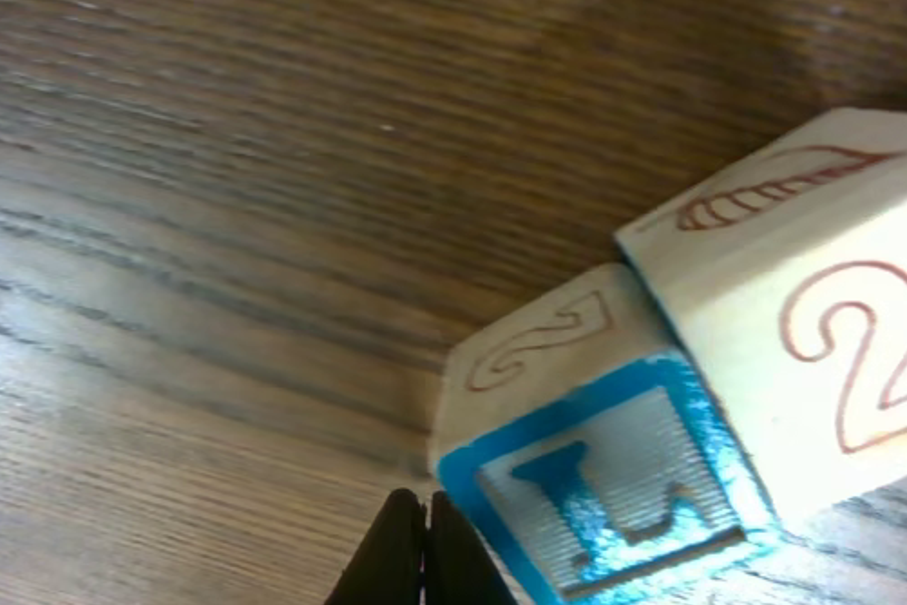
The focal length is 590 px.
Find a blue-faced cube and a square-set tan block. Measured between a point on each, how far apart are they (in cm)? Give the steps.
Blue-faced cube: pixel (592, 468), depth ≈ 7.1 cm
Square-set tan block: pixel (817, 259), depth ≈ 6.1 cm
Gap across the image ≈ 3.2 cm
Depth gap = 7.1 − 6.1 = 1.0 cm
Distance = √(gap across the image² + depth gap²) = √(3.2² + 1.0²) = 3.4 cm
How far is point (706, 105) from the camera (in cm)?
7.8
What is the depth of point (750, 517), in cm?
6.9
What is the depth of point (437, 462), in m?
0.074
